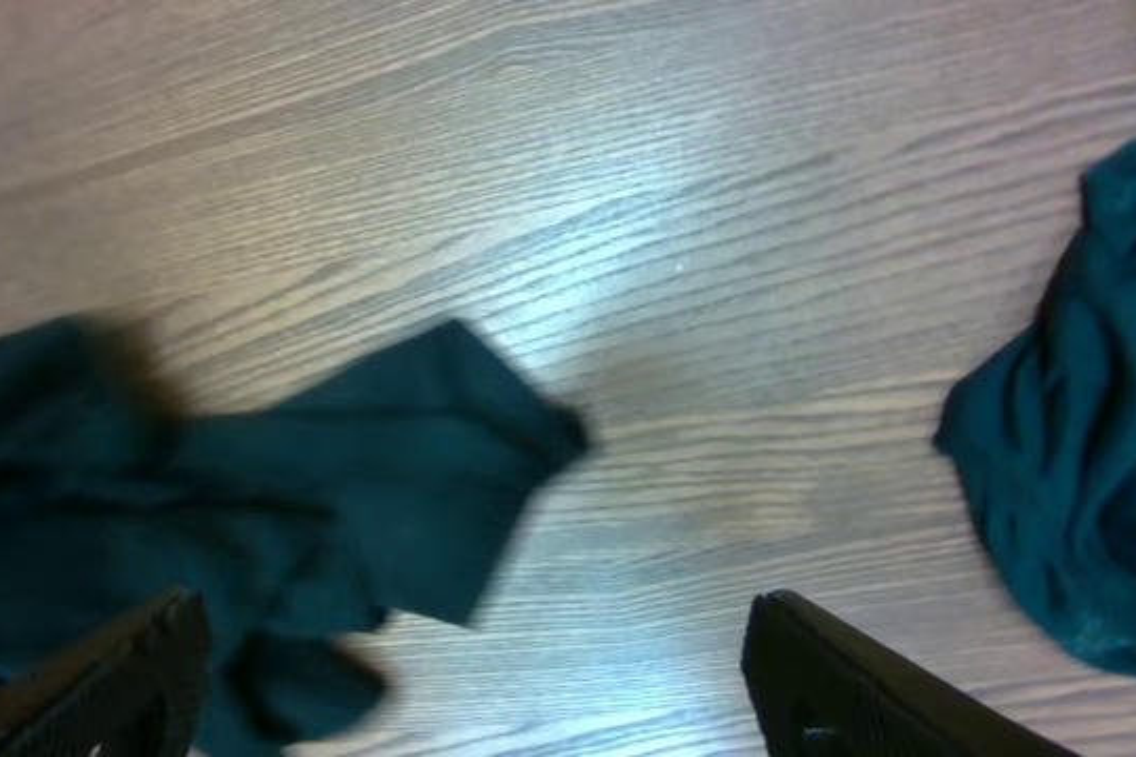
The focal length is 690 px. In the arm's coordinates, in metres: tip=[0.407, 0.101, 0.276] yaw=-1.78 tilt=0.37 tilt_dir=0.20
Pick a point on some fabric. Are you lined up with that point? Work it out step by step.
Fabric: pixel (22, 503)
Going straight down, the gripper lands at: (557, 393)
Error right in the image ≈ -0.324 m
Error up in the image ≈ -0.073 m
Image right, in the arm's axes = (cos(yaw), sin(yaw)) = (cos(-1.78), sin(-1.78)) = (-0.208, -0.978)
Image up, in the arm's axes = (-sin(yaw), cos(yaw)) = (0.978, -0.208)
Move = error right × image right + error up × image up = -0.324 × (-0.208, -0.978) + (-0.073) × (0.978, -0.208) = (-0.004, 0.332) m
New position = tip + move = (0.407, 0.101) + (-0.004, 0.332) = (0.403, 0.433) m
Length of the move = √((-0.004)² + 0.332²) = 0.332 m
Lined up (within 0.02 m)? 0.332 ≥ 0.02, so no
